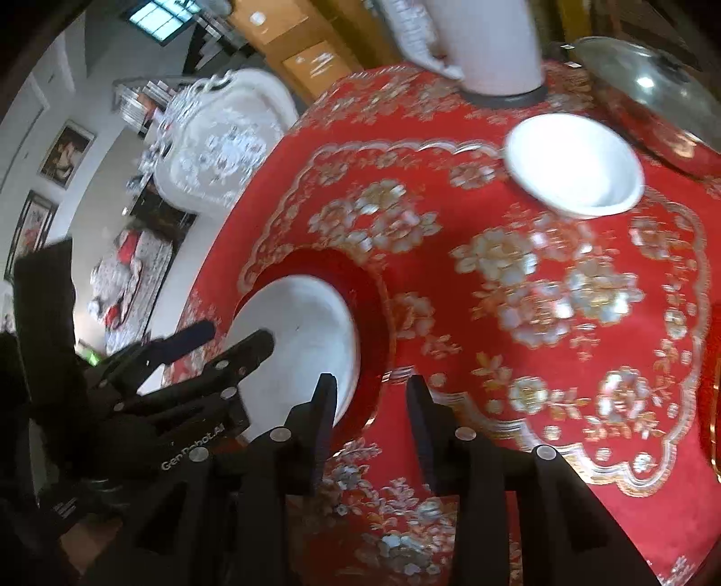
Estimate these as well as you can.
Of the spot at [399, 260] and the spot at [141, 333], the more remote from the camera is the spot at [141, 333].
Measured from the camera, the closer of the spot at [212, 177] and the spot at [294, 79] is the spot at [212, 177].
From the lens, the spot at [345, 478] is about 8.7in away.
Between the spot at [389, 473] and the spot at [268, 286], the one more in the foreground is the spot at [389, 473].
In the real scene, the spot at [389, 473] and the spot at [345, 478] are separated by 1.8in, point to point.
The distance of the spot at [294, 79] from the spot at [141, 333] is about 128.4in.
